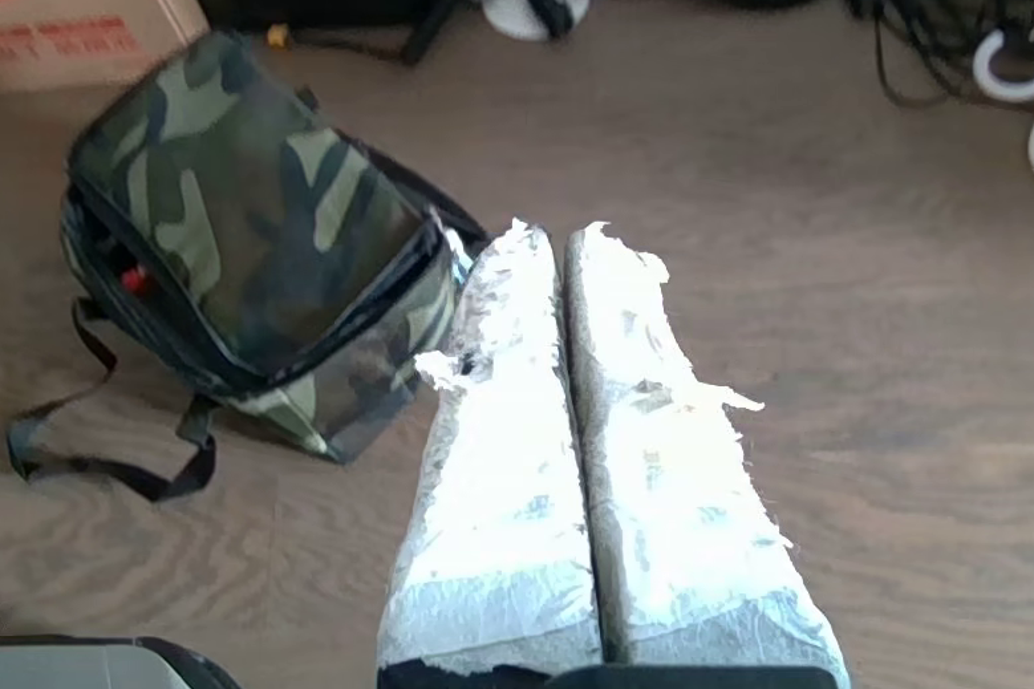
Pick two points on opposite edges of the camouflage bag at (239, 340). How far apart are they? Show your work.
True span ~ 31.9 cm
Edges: (62, 207), (372, 439)
Span in the image = sqrt((372 - 62)**2 + (439 - 207)**2) = 387 px
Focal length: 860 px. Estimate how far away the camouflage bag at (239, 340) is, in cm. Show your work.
Depth = focal length * true span / span in the image = 860 * 31.9 / 387 = 70.9 cm
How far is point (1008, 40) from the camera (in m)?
0.830
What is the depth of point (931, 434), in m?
0.698
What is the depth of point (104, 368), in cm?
80.9
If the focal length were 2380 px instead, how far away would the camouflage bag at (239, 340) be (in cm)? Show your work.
Depth = focal length * true span / span in the image = 2380 * 31.9 / 387 = 196.2 cm
